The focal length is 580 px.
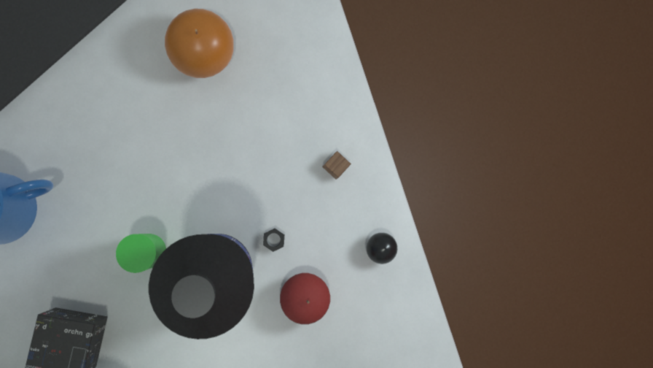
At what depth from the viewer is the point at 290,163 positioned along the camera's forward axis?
0.743 metres

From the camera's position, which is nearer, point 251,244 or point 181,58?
point 181,58

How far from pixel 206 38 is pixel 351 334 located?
0.402 meters

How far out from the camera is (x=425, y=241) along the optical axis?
153.0cm

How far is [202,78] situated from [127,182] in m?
0.161

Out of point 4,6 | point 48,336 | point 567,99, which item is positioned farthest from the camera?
point 567,99

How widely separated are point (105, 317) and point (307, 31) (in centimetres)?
43.6

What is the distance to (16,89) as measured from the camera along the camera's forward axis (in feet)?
2.278

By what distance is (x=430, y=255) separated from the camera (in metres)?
1.529

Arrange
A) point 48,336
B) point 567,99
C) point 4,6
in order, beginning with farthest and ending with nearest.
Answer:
point 567,99 > point 4,6 > point 48,336

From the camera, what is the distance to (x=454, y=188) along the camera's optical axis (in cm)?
155.3

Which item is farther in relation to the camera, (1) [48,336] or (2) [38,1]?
(2) [38,1]

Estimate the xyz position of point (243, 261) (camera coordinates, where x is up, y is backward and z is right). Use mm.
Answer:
(-65, -490, -71)

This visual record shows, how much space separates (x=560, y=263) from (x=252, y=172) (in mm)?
1137

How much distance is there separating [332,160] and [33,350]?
0.399 meters

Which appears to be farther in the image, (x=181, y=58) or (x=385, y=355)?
(x=385, y=355)

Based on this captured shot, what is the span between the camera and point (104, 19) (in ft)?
2.373

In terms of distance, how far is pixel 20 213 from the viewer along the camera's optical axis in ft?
2.122

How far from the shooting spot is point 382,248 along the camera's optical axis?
27.94 inches

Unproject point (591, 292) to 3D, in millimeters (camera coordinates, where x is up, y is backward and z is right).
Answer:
(-295, -1580, 722)

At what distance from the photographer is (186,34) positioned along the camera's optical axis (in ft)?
2.179

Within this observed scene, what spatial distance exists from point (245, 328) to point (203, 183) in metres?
0.188

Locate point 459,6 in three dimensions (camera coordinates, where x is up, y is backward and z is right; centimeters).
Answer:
(48.7, -159.7, 36.7)
